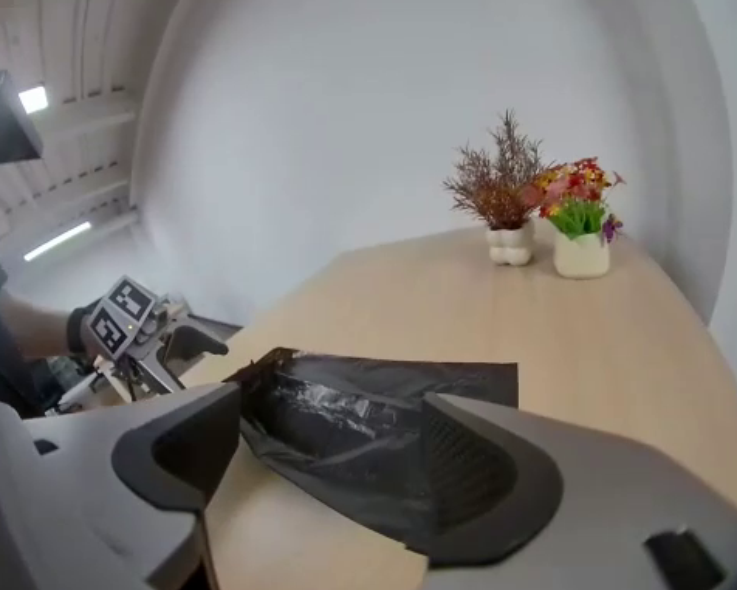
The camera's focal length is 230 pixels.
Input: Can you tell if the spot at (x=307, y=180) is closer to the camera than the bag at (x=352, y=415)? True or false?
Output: false
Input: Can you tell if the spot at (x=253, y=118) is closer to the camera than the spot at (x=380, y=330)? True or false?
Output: false
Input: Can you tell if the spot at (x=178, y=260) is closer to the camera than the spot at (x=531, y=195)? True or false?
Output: false
